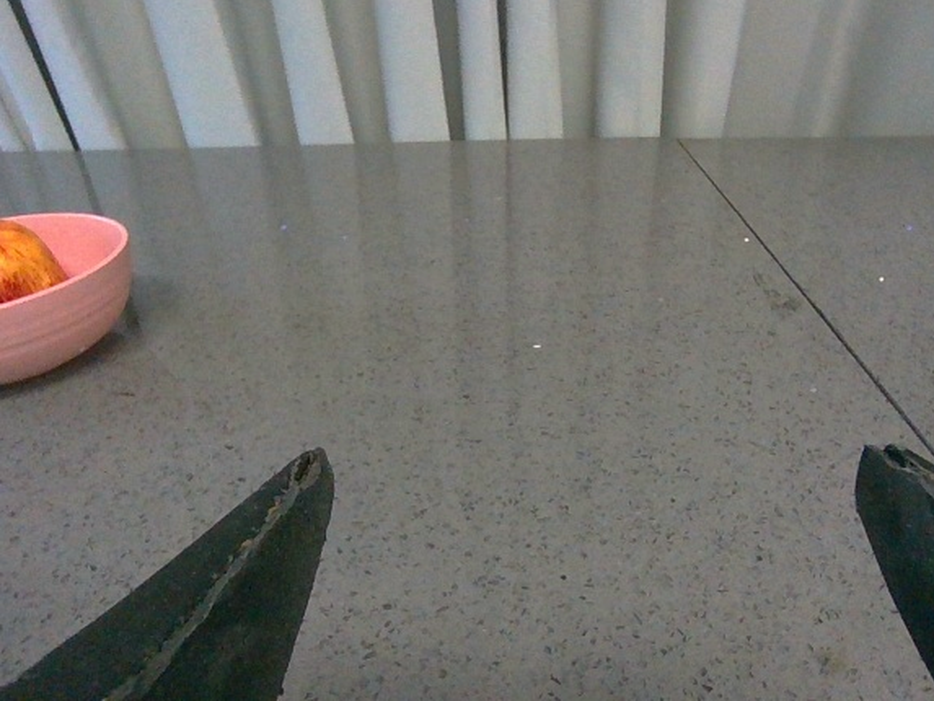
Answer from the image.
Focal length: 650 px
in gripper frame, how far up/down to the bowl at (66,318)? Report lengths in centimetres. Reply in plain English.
Move 8 cm down.
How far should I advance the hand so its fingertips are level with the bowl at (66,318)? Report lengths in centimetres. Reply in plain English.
About 19 cm.
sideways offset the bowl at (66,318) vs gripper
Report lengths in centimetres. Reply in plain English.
About 22 cm to the left, I think.
